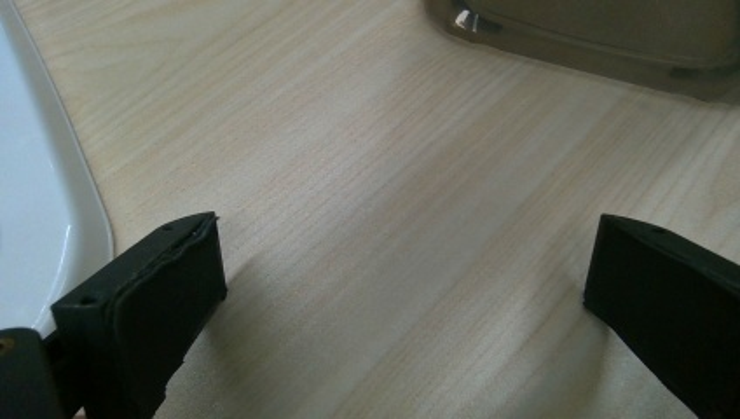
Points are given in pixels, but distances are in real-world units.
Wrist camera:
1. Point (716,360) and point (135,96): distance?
Roughly 6.5 inches.
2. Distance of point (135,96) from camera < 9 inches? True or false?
true
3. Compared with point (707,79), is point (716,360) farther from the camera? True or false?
false
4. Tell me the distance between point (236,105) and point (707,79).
They're about 6.3 inches apart.
